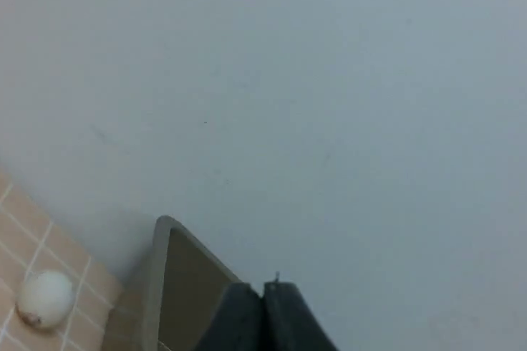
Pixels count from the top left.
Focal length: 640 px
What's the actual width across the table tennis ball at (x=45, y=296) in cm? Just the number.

3.8

